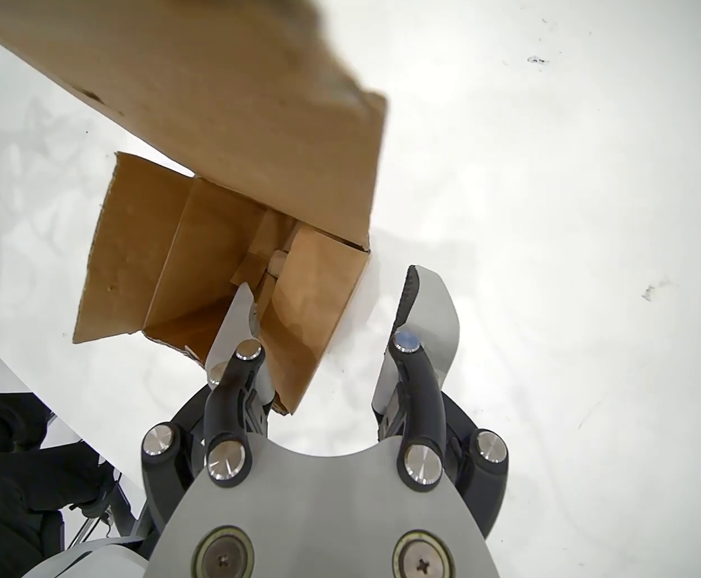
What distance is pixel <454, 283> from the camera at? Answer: 0.171 meters
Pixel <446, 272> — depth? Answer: 0.170 meters
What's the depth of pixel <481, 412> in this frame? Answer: 0.178 meters
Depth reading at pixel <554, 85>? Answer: 0.147 meters
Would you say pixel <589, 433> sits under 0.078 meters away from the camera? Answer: No
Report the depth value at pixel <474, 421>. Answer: 0.179 meters
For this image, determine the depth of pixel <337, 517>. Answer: 0.051 meters
